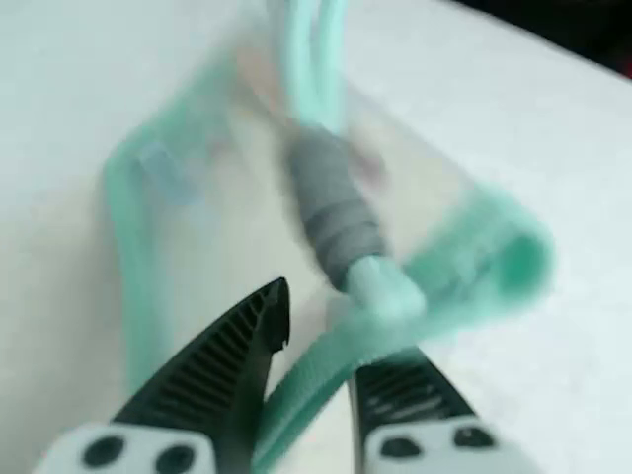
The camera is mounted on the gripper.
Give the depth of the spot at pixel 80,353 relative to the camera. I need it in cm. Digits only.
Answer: 22.7
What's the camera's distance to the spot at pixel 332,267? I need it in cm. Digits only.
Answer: 11.4
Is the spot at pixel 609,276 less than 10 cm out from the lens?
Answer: No.
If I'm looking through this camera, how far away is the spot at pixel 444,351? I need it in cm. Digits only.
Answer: 25.8
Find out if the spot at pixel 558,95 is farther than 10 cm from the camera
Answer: Yes.
